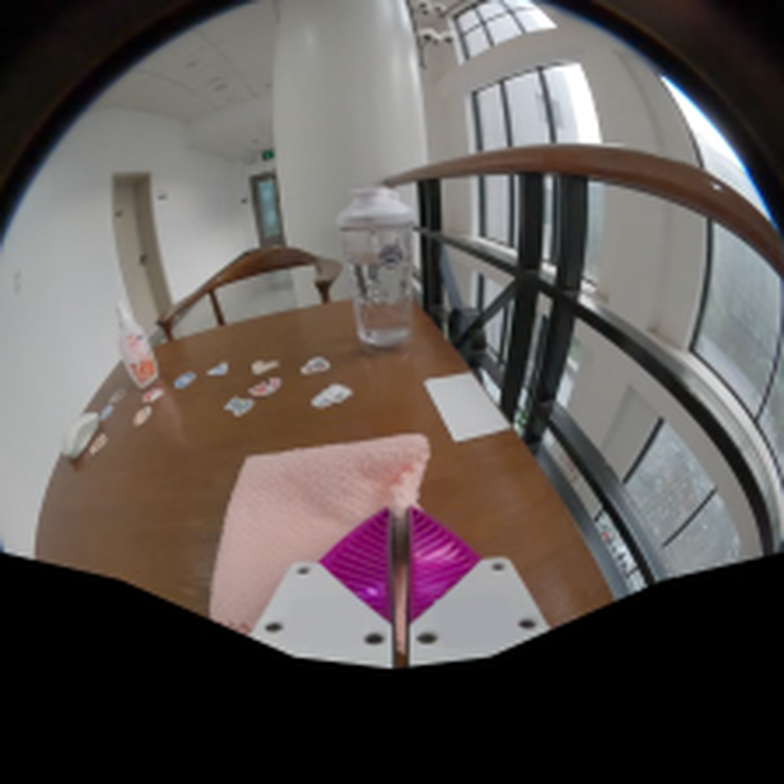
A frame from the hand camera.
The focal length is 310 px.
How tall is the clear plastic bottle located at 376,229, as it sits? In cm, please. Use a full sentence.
As it sits, the clear plastic bottle located at 376,229 is 19.9 centimetres tall.
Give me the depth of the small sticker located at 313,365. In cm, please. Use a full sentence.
Along the camera's viewing axis, the small sticker located at 313,365 is 39.0 centimetres out.
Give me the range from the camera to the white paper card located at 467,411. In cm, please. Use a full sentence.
The distance from the camera to the white paper card located at 467,411 is 30.0 centimetres.
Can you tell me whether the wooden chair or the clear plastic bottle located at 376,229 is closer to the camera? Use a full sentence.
When the wooden chair and the clear plastic bottle located at 376,229 are compared by distance to the camera, the closer is the clear plastic bottle.
